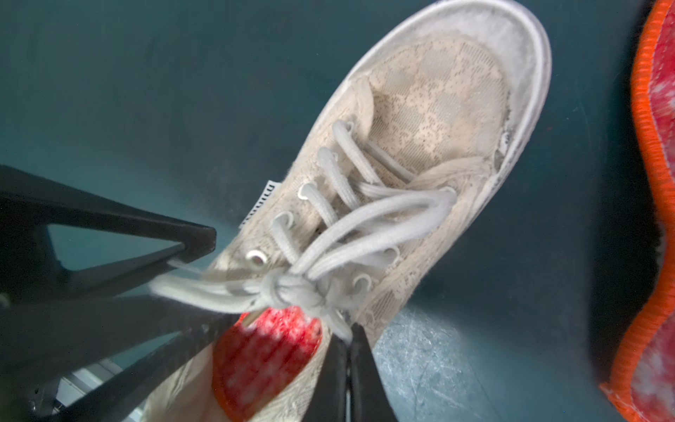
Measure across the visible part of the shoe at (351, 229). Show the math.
Actual size ~ 8.0 cm
Edge pixels: (289, 170), (414, 288)
Apparent size = sqrt((414 - 289)**2 + (288 - 170)**2) = 172 px
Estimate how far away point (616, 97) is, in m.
0.129
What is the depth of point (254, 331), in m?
0.117
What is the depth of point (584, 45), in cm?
13.3
